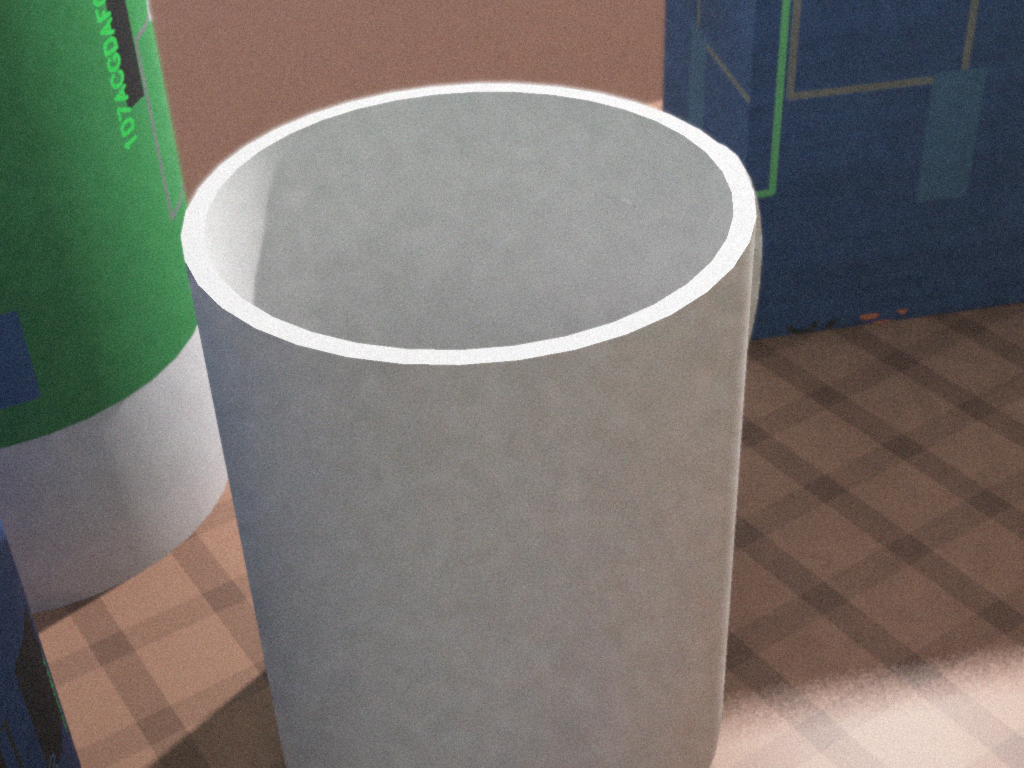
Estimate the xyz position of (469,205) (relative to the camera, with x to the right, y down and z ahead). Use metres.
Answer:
(-0.007, -0.030, 0.240)

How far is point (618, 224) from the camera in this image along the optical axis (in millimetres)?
233

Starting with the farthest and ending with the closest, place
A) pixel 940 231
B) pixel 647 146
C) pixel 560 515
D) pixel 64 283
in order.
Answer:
1. pixel 940 231
2. pixel 64 283
3. pixel 647 146
4. pixel 560 515

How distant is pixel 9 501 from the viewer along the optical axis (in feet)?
0.864

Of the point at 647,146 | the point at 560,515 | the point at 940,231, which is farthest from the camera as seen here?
the point at 940,231

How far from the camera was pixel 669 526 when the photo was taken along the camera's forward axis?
0.194 meters

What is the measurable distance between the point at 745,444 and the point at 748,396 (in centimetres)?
1.8

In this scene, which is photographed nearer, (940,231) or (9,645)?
(9,645)

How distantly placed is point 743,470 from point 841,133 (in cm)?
7.8

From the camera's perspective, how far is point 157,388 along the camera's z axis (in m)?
0.274

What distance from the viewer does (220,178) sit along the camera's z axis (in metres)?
0.207

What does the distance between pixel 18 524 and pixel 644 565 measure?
131 millimetres

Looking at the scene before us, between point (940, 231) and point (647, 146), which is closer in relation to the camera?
point (647, 146)

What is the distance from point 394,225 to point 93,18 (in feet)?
0.195

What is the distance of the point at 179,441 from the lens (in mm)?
285

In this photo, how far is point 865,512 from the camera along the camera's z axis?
0.294 metres

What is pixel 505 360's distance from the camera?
16.7 cm

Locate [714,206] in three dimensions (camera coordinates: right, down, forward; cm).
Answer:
(2.9, -2.6, 20.9)

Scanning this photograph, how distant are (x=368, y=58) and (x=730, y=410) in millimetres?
2612

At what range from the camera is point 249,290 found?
21.9cm

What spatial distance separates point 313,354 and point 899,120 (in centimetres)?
19.0

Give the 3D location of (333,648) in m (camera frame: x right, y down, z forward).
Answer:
(-0.025, 0.037, 0.203)
